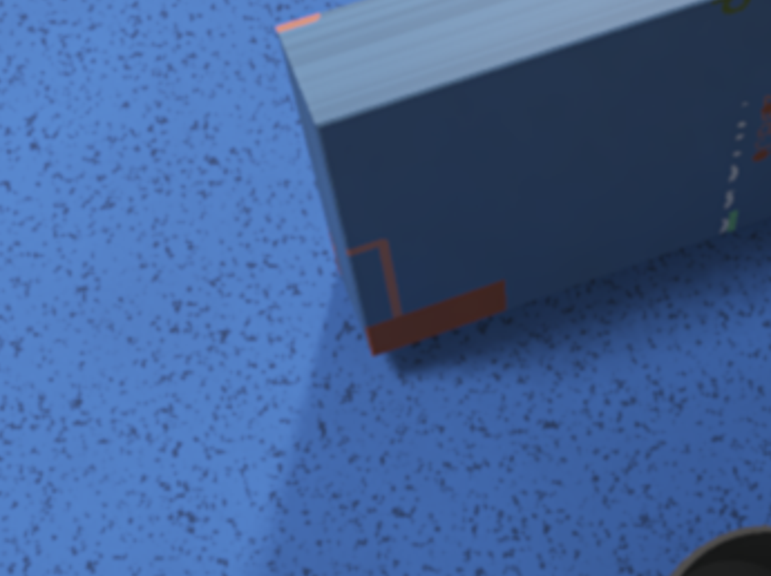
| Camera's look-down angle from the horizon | 76 degrees |
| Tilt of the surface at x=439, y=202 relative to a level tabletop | 69 degrees |
